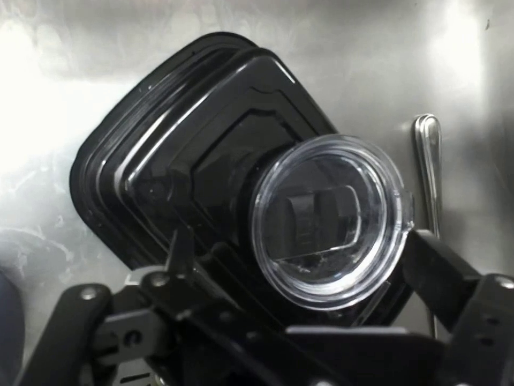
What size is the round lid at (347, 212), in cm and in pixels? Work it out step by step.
Real size ≈ 8.6 cm
Edge pixels: (257, 259), (403, 184)
Size in the image = sqrt((403 - 257)^2 + (259 - 184)^2) = 164 px
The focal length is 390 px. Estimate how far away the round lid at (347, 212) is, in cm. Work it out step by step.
Depth = focal length * real size / size in the image = 390 * 8.6 / 164 = 20.5 cm
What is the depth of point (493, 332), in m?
0.09
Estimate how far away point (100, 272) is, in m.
0.23
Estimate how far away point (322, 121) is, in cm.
21.6
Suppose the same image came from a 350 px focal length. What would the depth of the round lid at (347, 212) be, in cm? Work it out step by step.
Depth = focal length * real size / size in the image = 350 * 8.6 / 164 = 18.4 cm
